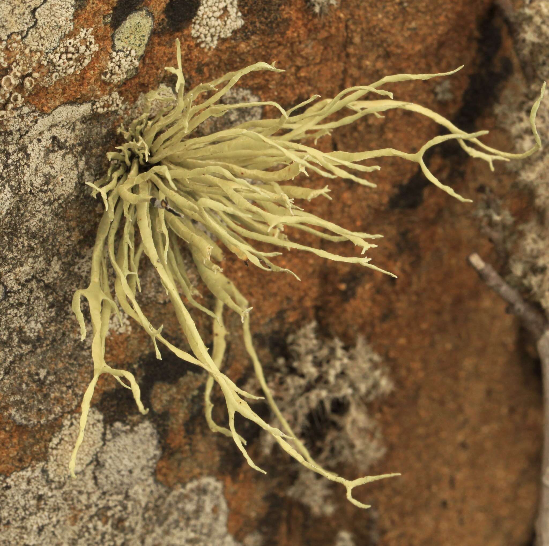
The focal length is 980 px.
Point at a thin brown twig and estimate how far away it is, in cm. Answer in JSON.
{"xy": [510, 296], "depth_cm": 13.8}
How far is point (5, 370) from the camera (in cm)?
11.2
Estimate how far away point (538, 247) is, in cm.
13.5
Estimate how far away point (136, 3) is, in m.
0.109
